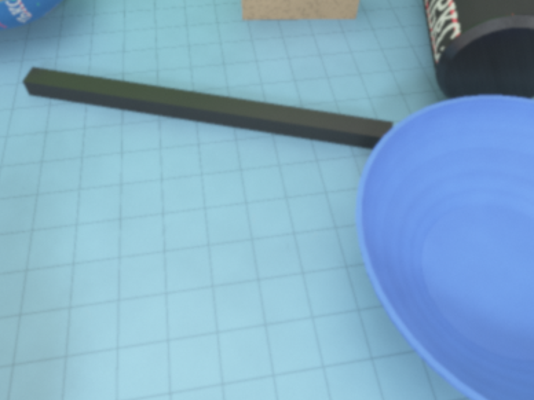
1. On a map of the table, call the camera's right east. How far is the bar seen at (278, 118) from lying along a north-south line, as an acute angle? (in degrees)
81
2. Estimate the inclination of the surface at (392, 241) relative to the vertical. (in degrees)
47
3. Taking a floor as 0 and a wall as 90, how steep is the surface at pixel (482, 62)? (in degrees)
90
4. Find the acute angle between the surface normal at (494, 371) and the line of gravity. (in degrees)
41
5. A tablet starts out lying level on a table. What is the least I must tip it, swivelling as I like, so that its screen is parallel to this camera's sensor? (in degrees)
32
